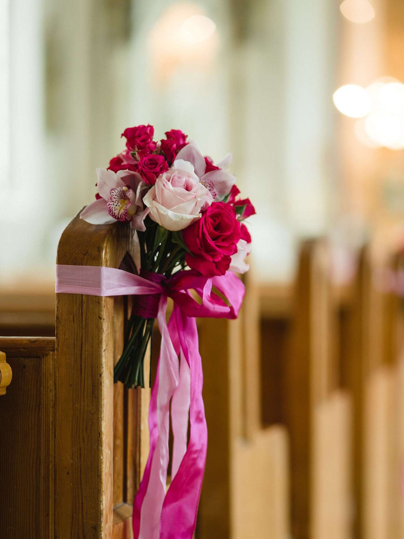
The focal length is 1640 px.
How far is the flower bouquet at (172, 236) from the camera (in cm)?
234.4
